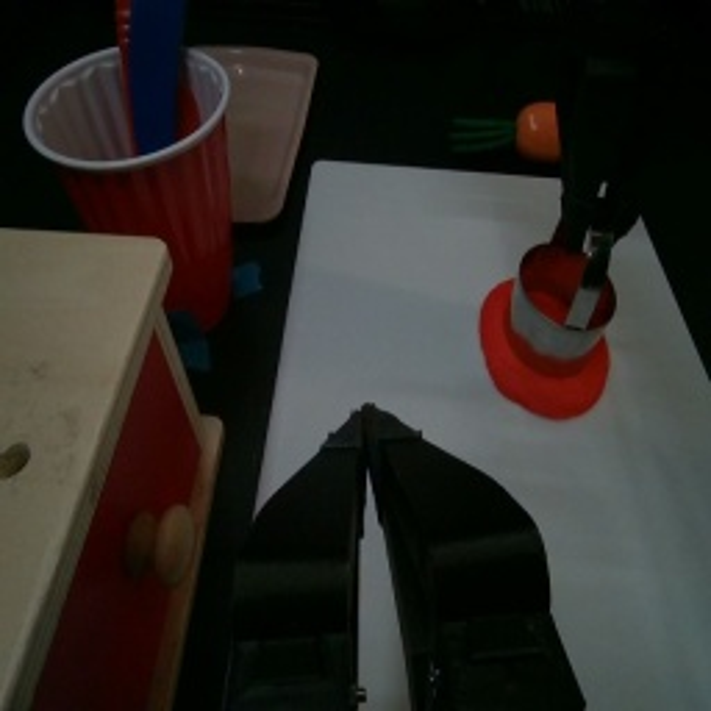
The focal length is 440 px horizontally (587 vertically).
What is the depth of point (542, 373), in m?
0.26
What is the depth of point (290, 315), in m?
0.29
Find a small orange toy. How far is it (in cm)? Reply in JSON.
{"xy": [534, 126], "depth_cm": 35.8}
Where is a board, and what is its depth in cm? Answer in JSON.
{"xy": [445, 379], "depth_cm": 26.6}
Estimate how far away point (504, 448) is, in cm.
24.4
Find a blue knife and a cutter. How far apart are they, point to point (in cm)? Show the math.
Blue knife: at (148, 43), depth ~ 22.4 cm
Cutter: at (562, 304), depth ~ 24.8 cm
Gap in the image plane ~ 24.8 cm
Depth gap = 24.8 - 22.4 = 2.4 cm
Total distance = sqrt(gap in the image plane**2 + depth gap**2) = sqrt(24.8**2 + 2.4**2) = 24.9 cm
